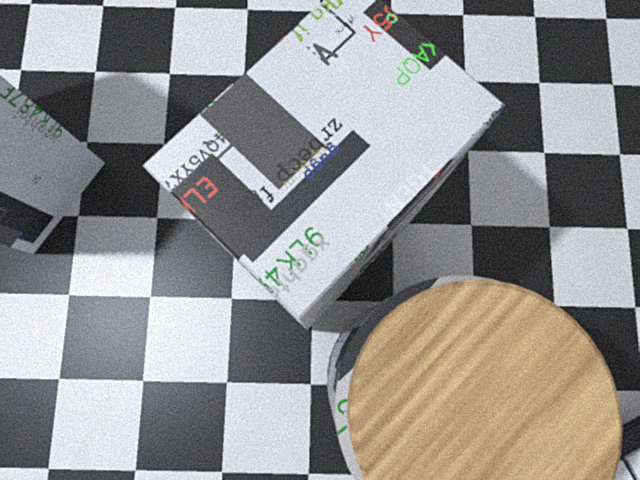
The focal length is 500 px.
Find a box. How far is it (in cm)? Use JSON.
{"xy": [325, 150], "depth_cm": 15.2}
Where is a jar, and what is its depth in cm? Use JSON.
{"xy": [472, 388], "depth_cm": 14.9}
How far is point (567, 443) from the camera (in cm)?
14.6
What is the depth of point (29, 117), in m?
0.237
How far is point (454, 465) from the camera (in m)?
0.145
